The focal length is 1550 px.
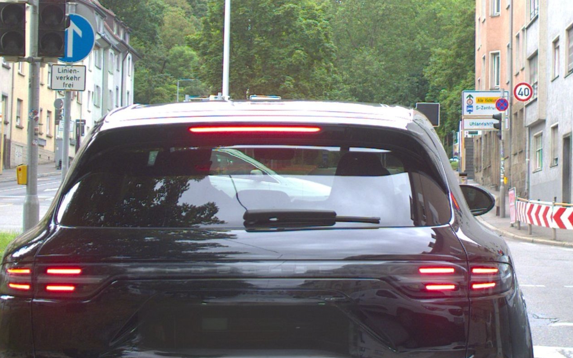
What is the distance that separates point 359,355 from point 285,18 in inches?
2233

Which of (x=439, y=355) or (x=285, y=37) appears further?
(x=285, y=37)

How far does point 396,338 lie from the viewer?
4.88 m

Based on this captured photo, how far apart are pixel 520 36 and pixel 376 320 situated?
58195 mm

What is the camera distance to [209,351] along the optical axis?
16.0 ft

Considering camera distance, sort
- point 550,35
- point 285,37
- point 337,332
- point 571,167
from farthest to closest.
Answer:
1. point 285,37
2. point 550,35
3. point 571,167
4. point 337,332

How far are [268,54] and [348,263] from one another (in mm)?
56965

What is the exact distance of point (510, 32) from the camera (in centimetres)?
6413

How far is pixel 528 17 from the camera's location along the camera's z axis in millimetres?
59515

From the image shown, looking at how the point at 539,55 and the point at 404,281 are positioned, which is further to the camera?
the point at 539,55

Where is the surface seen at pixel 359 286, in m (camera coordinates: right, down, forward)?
(0.23, 0.34, 4.88)

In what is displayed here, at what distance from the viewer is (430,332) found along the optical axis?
15.9ft

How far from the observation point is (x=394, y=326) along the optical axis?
4.86 m

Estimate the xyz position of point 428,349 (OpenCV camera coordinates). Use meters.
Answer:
(0.45, 0.54, 4.89)

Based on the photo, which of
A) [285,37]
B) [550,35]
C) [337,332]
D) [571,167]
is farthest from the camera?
[285,37]

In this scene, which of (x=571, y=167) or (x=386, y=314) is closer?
(x=386, y=314)

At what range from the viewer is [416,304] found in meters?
4.91

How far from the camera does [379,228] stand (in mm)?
5053

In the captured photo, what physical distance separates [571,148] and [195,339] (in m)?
42.7

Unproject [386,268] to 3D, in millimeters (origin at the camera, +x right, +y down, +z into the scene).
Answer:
(315, 281, 4890)

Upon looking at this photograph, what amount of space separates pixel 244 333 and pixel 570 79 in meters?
43.7

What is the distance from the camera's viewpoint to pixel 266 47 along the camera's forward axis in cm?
6230

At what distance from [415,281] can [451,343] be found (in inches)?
9.0
